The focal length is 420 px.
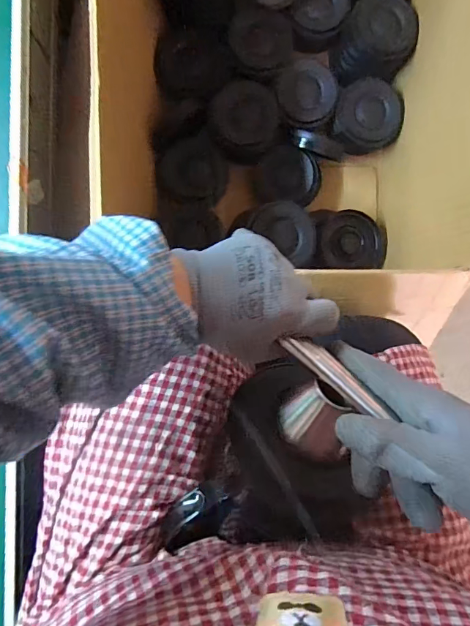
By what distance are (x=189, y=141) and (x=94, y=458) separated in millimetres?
593

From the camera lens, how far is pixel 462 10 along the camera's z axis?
554 millimetres

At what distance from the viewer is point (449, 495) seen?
0.691 feet

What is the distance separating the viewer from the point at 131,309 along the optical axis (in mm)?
221

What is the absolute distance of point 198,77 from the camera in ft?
2.42

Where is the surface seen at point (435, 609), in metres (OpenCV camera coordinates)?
(0.099, 0.145, 0.212)

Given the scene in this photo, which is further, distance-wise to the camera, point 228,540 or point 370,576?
point 228,540

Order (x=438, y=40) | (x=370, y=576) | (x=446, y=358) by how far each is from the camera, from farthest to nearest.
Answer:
(x=446, y=358), (x=438, y=40), (x=370, y=576)

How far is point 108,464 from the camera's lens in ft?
1.17

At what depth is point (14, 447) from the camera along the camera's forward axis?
0.644 ft

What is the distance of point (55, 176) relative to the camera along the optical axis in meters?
0.60

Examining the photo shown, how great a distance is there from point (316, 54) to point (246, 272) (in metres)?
0.64

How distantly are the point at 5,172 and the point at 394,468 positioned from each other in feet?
1.44

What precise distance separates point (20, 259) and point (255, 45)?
0.71 m

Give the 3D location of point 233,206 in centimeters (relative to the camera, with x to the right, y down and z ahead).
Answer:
(-0.3, -19.7, 76.7)

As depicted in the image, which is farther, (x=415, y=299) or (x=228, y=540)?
(x=415, y=299)

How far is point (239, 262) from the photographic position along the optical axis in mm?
285

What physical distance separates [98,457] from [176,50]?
2.235ft

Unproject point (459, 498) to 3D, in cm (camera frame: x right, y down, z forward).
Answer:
(11.1, 9.1, 20.9)

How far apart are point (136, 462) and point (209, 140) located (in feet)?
1.99

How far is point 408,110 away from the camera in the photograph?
2.397 ft

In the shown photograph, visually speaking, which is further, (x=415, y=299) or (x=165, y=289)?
(x=415, y=299)

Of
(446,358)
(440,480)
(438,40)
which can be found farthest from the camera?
(446,358)
